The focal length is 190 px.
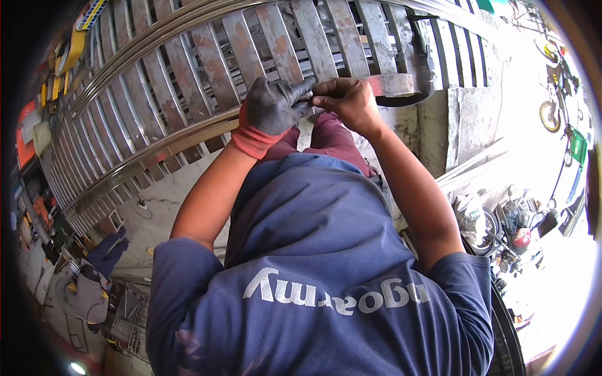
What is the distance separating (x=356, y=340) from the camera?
152mm

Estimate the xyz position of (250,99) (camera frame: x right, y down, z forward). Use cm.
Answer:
(-9.3, -15.6, 28.9)

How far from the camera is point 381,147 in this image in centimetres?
32.4

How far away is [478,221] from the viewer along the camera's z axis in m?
1.241

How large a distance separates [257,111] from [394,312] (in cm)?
34.5

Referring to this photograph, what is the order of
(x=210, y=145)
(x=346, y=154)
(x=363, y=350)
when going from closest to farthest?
1. (x=363, y=350)
2. (x=210, y=145)
3. (x=346, y=154)

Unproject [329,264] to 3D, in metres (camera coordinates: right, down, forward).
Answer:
(0.031, 0.097, 0.245)

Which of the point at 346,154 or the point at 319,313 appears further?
the point at 346,154

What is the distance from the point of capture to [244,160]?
0.325 m

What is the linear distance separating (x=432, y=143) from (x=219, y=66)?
4.786 feet

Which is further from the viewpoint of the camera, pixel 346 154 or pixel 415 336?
pixel 346 154

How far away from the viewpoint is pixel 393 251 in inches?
10.65

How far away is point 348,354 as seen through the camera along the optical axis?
0.134 meters

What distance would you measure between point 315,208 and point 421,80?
0.440 m

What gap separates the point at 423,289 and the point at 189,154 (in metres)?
0.562

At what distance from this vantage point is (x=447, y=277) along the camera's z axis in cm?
21.2

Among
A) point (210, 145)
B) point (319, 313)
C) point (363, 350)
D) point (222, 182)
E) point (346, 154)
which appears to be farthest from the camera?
point (346, 154)

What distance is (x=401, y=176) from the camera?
1.043ft

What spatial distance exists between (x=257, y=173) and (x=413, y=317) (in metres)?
0.448

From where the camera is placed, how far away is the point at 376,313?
0.599ft

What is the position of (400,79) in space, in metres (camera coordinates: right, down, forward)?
(0.220, -0.264, 0.353)

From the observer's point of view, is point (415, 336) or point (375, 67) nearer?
point (415, 336)

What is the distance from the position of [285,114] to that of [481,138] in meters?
1.899
